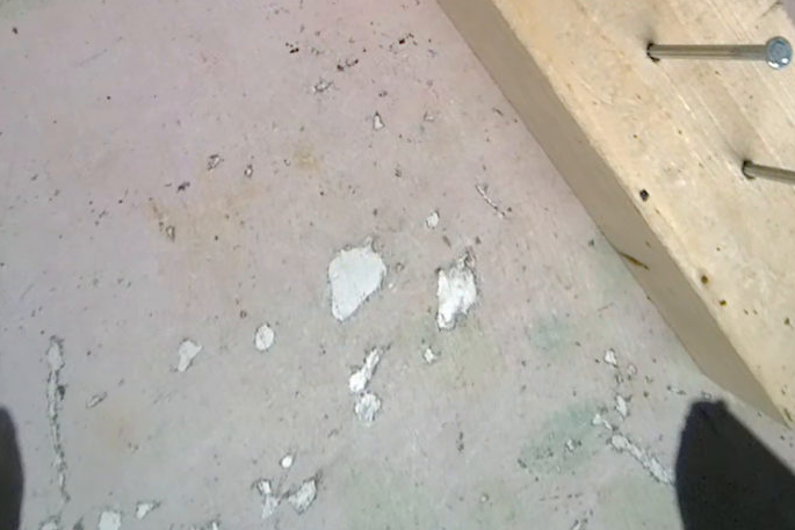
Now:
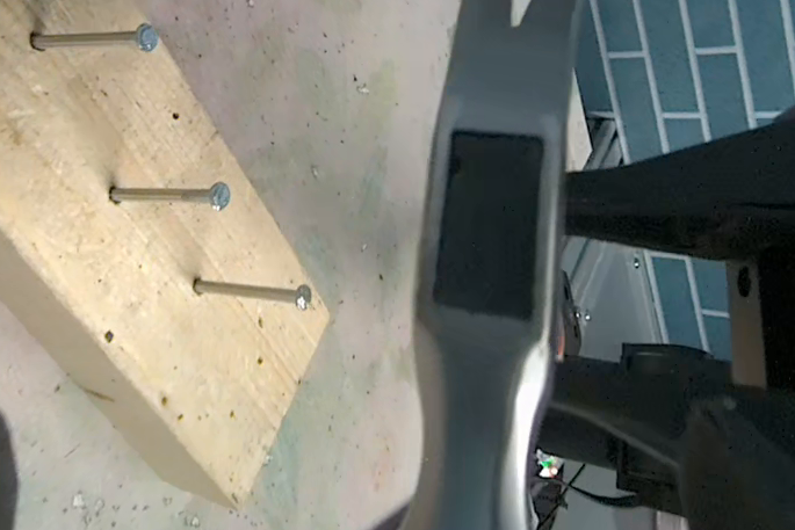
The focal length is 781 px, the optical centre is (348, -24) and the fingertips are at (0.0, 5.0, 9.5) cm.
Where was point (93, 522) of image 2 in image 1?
[625, 384]
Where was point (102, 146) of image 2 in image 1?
[640, 0]
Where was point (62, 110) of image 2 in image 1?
out of view
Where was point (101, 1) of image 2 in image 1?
out of view
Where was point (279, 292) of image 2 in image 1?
out of view
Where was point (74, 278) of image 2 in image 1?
[609, 128]
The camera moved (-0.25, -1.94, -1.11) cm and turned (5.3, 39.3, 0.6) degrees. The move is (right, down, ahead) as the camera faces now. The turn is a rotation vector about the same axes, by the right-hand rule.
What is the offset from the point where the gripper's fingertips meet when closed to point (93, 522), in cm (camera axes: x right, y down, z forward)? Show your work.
In image 1: (625, 384)
Lens distortion: small, but non-square pixels can throw off triangulation
Depth ≈ 27.4 cm
Right of the camera ≈ -8.9 cm
Down from the camera ≈ 17.9 cm
Offset = (right, down, depth) - fingertips = (-8.9, 17.9, 27.4) - (0.0, 5.0, 9.5) = (-8.9, 12.9, 17.9) cm
Between the fingers? no
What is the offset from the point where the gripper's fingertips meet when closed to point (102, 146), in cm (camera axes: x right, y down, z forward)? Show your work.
In image 1: (640, 0)
Lens distortion: small, but non-square pixels can throw off triangulation
Depth ≈ 24.5 cm
Right of the camera ≈ -7.7 cm
Down from the camera ≈ 5.0 cm
Offset = (right, down, depth) - fingertips = (-7.7, 5.0, 24.5) - (0.0, 5.0, 9.5) = (-7.7, 0.0, 15.0) cm
Between the fingers? no
